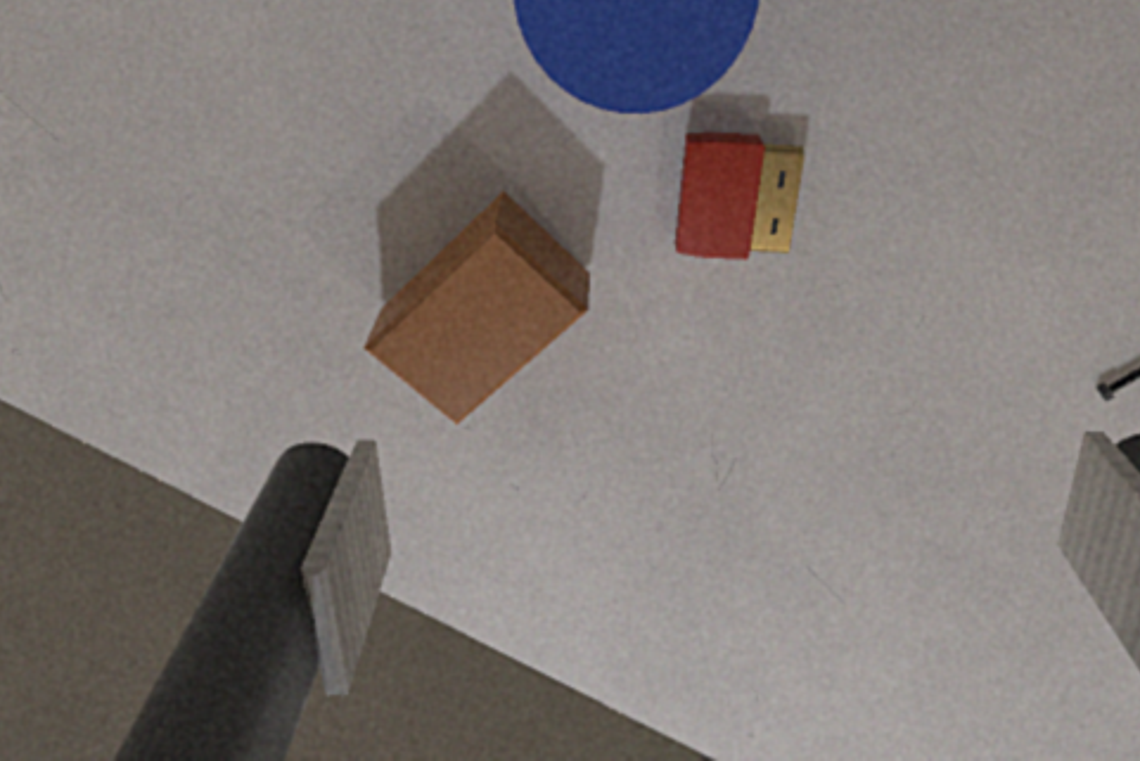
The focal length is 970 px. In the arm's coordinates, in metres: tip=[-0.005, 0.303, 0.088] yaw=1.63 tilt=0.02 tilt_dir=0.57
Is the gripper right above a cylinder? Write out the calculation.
Cylinder: pixel (636, 1)
Going straight down, the gripper lands at: (647, 89)
Error right in the image ~ -0.004 m
Error up in the image ~ 0.028 m
Image right, in the arm's axes = (cos(yaw), sin(yaw)) = (cos(1.63), sin(1.63)) = (-0.059, 0.998)
Image up, in the arm's axes = (-sin(yaw), cos(yaw)) = (-0.998, -0.059)
Move = error right * image right + error up * image up = -0.004 * (-0.059, 0.998) + 0.028 * (-0.998, -0.059) = (-0.028, -0.006) m
Goal = tip + move = (-0.005, 0.303) + (-0.028, -0.006) = (-0.033, 0.297) m
Length of the move = sqrt((-0.028)**2 + (-0.006)**2) = 0.029 m
Lined up (within 0.02 m)? 0.029 >= 0.02, so no
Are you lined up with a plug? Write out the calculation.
Plug: pixel (738, 195)
Going straight down, the gripper lands at: (647, 89)
Error right in the image ~ 0.022 m
Error up in the image ~ -0.024 m
Image right, in the arm's axes = (cos(yaw), sin(yaw)) = (cos(1.63), sin(1.63)) = (-0.059, 0.998)
Image up, in the arm's axes = (-sin(yaw), cos(yaw)) = (-0.998, -0.059)
Move = error right * image right + error up * image up = 0.022 * (-0.059, 0.998) + (-0.024) * (-0.998, -0.059) = (0.023, 0.023) m
Goal = tip + move = (-0.005, 0.303) + (0.023, 0.023) = (0.018, 0.326) m
Length of the move = sqrt(0.023**2 + 0.023**2) = 0.033 m
Lined up (within 0.02 m)? 0.033 >= 0.02, so no
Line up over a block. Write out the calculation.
Block: pixel (479, 309)
Going straight down, the gripper lands at: (647, 89)
Error right in the image ~ -0.040 m
Error up in the image ~ -0.045 m
Image right, in the arm's axes = (cos(yaw), sin(yaw)) = (cos(1.63), sin(1.63)) = (-0.059, 0.998)
Image up, in the arm's axes = (-sin(yaw), cos(yaw)) = (-0.998, -0.059)
Move = error right * image right + error up * image up = -0.040 * (-0.059, 0.998) + (-0.045) * (-0.998, -0.059) = (0.047, -0.037) m
Goal = tip + move = (-0.005, 0.303) + (0.047, -0.037) = (0.042, 0.266) m
Length of the move = sqrt(0.047**2 + (-0.037)**2) = 0.060 m
Lined up before moving (within 0.02 m)? 0.060 >= 0.02, so no
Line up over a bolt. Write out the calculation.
Bolt: pixel (1138, 373)
Going straight down, the gripper lands at: (647, 89)
Error right in the image ~ 0.133 m
Error up in the image ~ -0.078 m
Image right, in the arm's axes = (cos(yaw), sin(yaw)) = (cos(1.63), sin(1.63)) = (-0.059, 0.998)
Image up, in the arm's axes = (-sin(yaw), cos(yaw)) = (-0.998, -0.059)
Move = error right * image right + error up * image up = 0.133 * (-0.059, 0.998) + (-0.078) * (-0.998, -0.059) = (0.070, 0.137) m
Goal = tip + move = (-0.005, 0.303) + (0.070, 0.137) = (0.065, 0.440) m
Length of the move = sqrt(0.070**2 + 0.137**2) = 0.154 m
Lined up before moving (within 0.02 m)? 0.154 >= 0.02, so no
